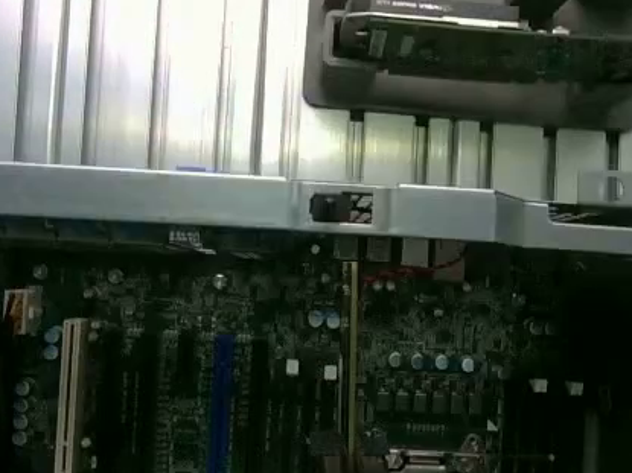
> For this image, determine the depth of pixel (116, 303). Roughly is fine. Write numbers in words.
three hundred thirty-seven millimetres
> Which one is closer up, pixel (401, 288) or pixel (594, 273)?
pixel (594, 273)
> camera to pixel (203, 41) distance pls
Roughly is fine. Write numbers in words.
three hundred sixty-eight millimetres
> What's the depth to pixel (425, 295)? Roughly is fine. Write numbers in words.
three hundred forty-three millimetres
> How far is pixel (437, 432) away from pixel (116, 303)? Roughly is fine. Write numbers in words.
one hundred ninety-eight millimetres
> How far off is pixel (437, 432) from whoever took this picture? Roughly is fine. Write numbers in words.
three hundred thirty-eight millimetres
> How far from pixel (594, 273) is pixel (203, 41)? Roughly is fine. Write numbers in words.
two hundred fifty-six millimetres
